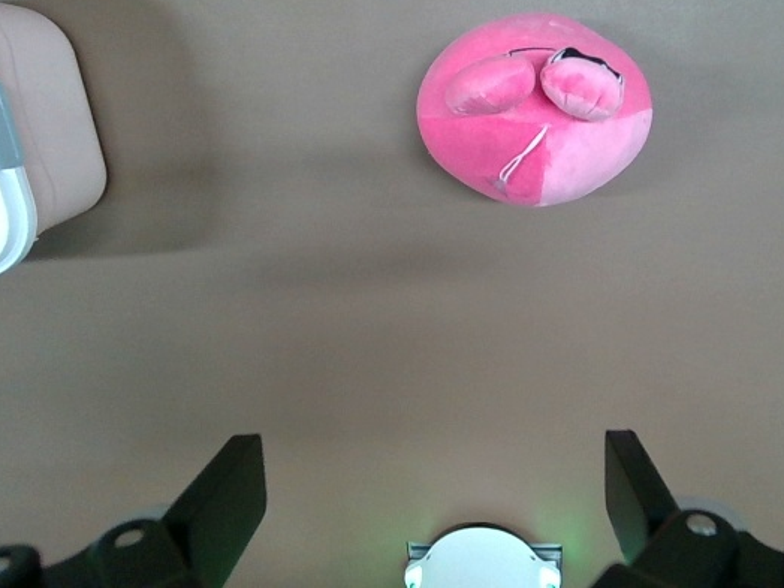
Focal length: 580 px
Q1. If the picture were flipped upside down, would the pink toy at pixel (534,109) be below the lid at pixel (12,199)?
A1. Yes

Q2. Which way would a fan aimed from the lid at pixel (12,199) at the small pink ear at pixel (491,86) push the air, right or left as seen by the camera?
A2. Right

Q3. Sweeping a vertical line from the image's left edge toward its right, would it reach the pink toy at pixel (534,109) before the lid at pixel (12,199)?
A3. No

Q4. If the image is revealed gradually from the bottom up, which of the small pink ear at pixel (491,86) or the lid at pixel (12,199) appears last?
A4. The small pink ear

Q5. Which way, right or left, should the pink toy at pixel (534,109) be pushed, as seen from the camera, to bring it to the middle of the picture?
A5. Left

